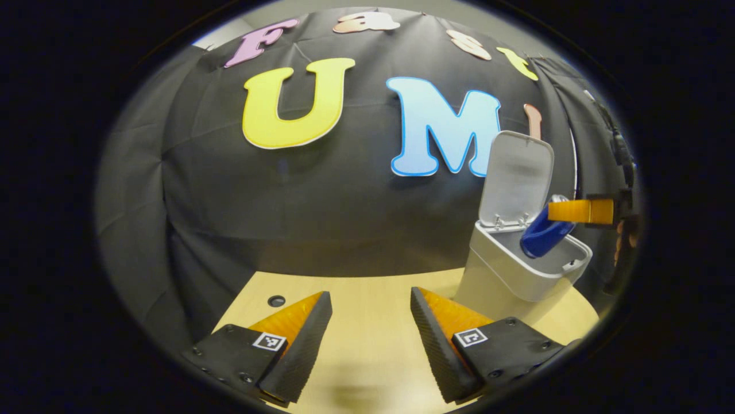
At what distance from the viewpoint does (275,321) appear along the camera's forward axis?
84mm

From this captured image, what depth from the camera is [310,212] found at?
1.556 feet

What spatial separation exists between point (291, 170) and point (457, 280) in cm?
63.9

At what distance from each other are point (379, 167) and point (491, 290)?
1.278 feet

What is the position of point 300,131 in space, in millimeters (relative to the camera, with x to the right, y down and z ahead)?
(-164, -227, 394)

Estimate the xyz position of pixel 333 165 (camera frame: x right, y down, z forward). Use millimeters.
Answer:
(-81, -132, 433)

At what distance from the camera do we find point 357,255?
53.8cm

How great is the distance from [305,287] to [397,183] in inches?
17.59

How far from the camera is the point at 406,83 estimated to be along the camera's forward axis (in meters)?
0.363

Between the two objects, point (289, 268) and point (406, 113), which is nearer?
point (406, 113)

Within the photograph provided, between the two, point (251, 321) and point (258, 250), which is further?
point (258, 250)

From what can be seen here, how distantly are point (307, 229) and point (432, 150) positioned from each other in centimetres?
41.9

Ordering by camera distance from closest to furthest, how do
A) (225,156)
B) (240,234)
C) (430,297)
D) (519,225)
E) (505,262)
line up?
(430,297)
(505,262)
(519,225)
(225,156)
(240,234)

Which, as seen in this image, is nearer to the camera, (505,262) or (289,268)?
(505,262)

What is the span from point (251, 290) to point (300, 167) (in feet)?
1.523

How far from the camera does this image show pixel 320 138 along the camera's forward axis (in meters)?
0.406

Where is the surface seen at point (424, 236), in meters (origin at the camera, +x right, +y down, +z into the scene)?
(0.173, 0.082, 0.529)

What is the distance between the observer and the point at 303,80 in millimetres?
346

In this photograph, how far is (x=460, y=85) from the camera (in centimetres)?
38.0

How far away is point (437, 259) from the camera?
0.575m

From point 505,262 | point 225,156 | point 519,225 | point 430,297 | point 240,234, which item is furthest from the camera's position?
point 240,234

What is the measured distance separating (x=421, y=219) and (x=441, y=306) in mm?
422

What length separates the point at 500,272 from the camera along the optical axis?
0.207m
